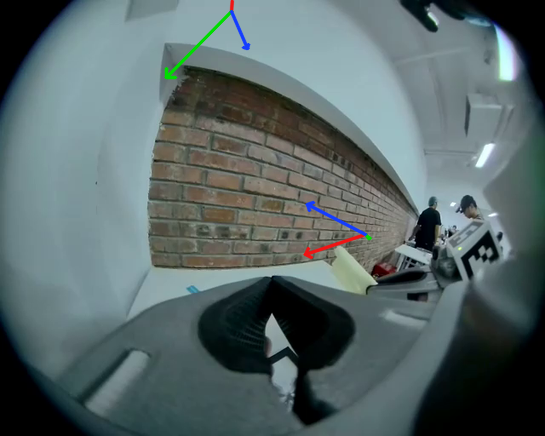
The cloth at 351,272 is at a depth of 182 millimeters.
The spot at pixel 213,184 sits 385 millimeters from the camera.
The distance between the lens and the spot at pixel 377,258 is 1202 millimeters.
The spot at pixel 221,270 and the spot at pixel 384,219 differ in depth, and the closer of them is the spot at pixel 221,270.
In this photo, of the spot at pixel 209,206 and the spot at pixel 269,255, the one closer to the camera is the spot at pixel 209,206.
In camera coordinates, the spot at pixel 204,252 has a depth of 415 millimeters.
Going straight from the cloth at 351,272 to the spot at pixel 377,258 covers 1570 millimeters.
